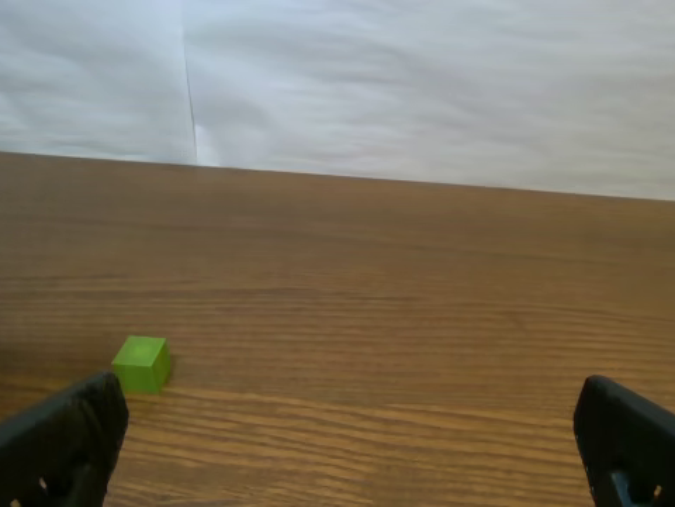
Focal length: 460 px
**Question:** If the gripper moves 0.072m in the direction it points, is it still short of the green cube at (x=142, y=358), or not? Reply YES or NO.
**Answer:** YES

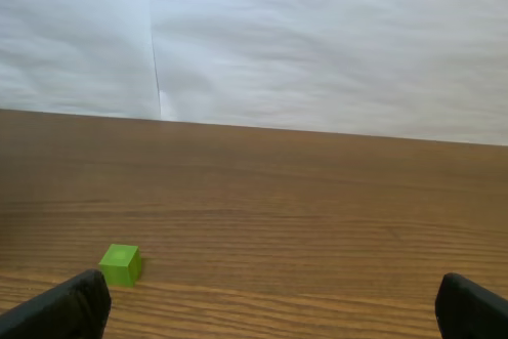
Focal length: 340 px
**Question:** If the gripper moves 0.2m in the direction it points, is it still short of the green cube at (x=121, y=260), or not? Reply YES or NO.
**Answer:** NO

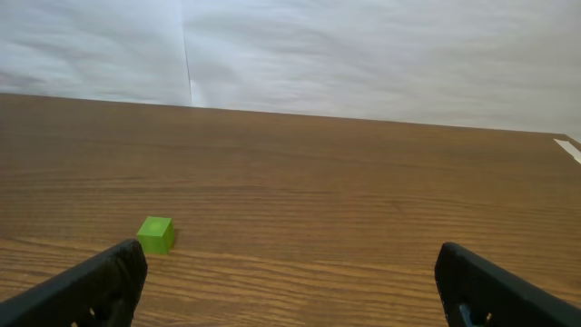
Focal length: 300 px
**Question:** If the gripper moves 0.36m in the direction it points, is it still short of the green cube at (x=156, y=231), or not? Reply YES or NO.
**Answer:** NO

